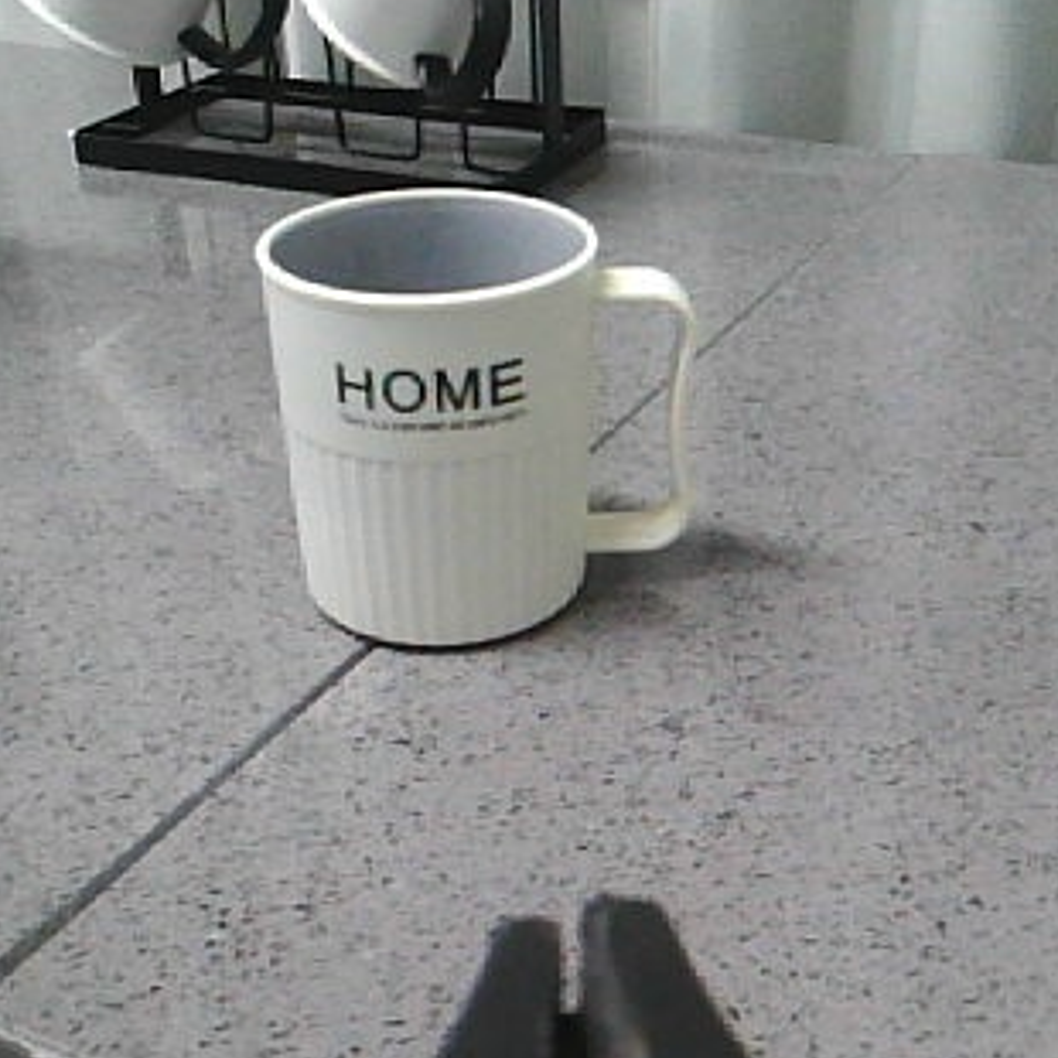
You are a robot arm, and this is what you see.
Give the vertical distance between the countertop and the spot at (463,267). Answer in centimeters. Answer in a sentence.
Measured up from the countertop, the spot at (463,267) is at 7.8cm.
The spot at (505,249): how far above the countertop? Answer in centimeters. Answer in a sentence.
The spot at (505,249) is 8.4cm above the countertop.
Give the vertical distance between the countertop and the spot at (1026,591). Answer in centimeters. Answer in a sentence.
The spot at (1026,591) is 0.0cm above the countertop.
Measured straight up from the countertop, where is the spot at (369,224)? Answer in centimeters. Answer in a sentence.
Measured up from the countertop, the spot at (369,224) is at 9.1cm.
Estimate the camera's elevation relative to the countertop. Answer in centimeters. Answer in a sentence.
The camera is 23.2cm above the countertop.
